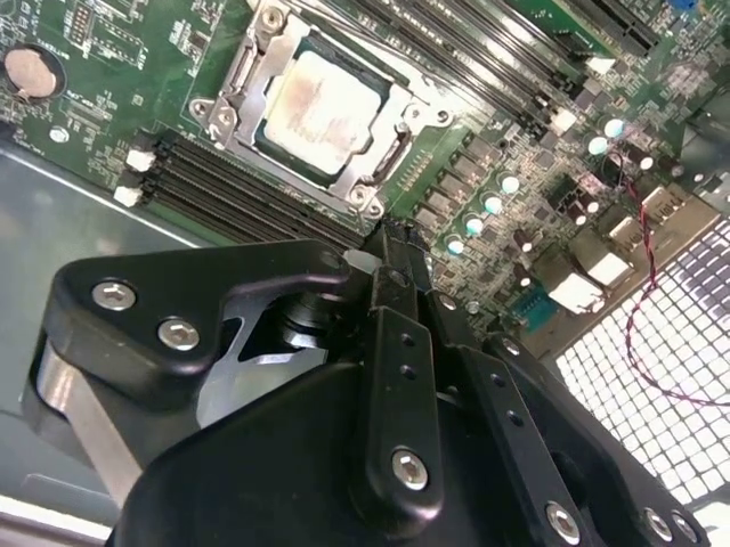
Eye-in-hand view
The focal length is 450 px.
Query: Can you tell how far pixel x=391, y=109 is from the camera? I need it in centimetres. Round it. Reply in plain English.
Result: 20 cm or so.
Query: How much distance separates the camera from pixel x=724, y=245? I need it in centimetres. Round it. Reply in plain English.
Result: That's 18 cm.
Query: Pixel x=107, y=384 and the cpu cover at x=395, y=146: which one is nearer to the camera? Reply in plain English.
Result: That would be pixel x=107, y=384.
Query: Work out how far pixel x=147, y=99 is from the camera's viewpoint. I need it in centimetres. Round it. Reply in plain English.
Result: It's about 20 cm away.
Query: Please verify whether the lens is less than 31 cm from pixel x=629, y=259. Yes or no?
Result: Yes.
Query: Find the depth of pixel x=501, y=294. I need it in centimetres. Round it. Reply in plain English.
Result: About 26 cm from the camera.
